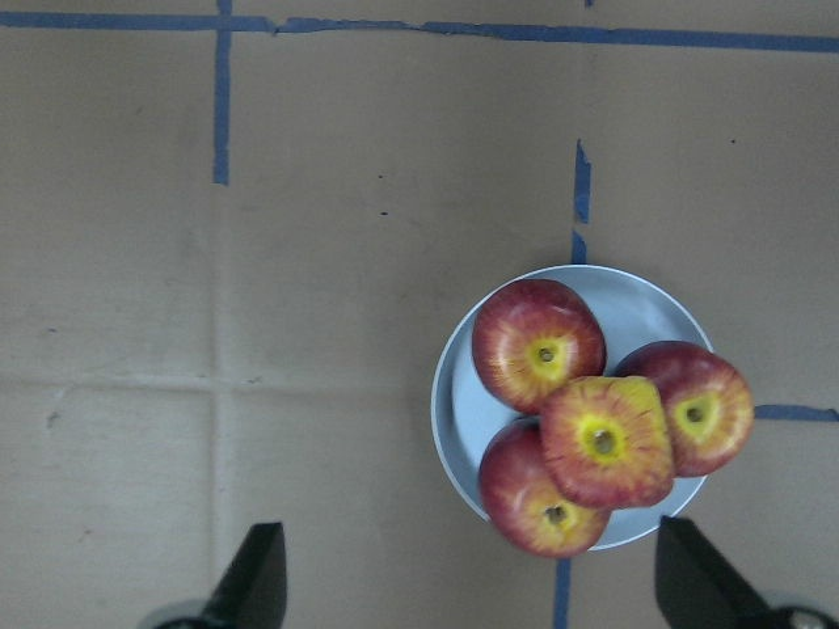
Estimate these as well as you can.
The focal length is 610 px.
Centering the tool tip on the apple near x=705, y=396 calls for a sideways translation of 14.0 cm to the right.
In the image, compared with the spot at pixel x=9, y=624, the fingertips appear higher.
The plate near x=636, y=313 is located 26.5 cm from the end effector's fingertips.
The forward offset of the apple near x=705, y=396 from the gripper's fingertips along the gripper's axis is 17.0 cm.
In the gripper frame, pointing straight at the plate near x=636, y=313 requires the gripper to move up.
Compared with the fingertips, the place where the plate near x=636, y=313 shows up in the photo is higher.
